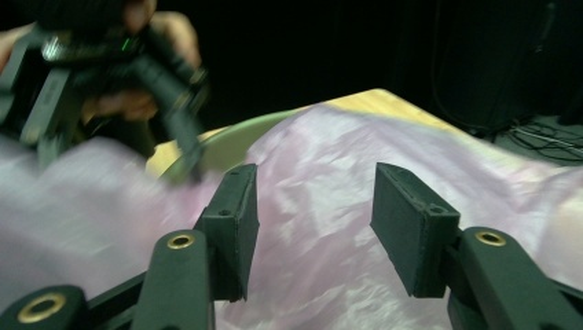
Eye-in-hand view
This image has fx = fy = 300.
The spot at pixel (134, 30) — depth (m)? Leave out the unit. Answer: 0.19
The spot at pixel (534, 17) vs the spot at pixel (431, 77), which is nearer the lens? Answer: spot at pixel (534, 17)
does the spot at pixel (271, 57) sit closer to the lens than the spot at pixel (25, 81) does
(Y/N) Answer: N
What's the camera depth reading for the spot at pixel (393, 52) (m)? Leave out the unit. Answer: 1.62
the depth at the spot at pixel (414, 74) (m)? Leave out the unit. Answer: 1.64
